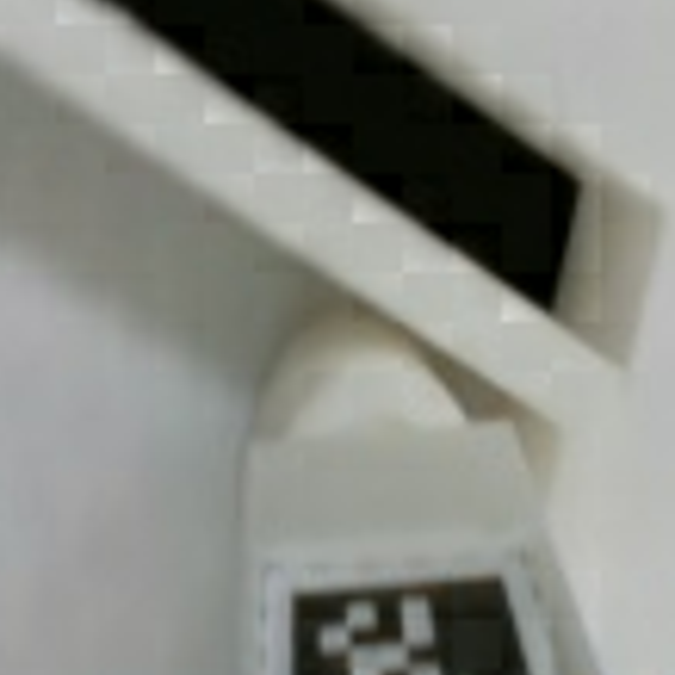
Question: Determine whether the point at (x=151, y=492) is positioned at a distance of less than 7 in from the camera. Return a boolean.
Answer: True

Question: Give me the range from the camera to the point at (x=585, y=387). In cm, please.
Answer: 12.9 cm or so.

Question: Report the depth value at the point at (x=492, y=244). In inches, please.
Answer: Depth: 5.8 in.

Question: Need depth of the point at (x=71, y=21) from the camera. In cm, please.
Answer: It's 12.4 cm away.

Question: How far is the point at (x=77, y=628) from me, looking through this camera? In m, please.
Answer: About 0.149 m.

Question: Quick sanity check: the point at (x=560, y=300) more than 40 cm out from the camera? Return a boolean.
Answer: False

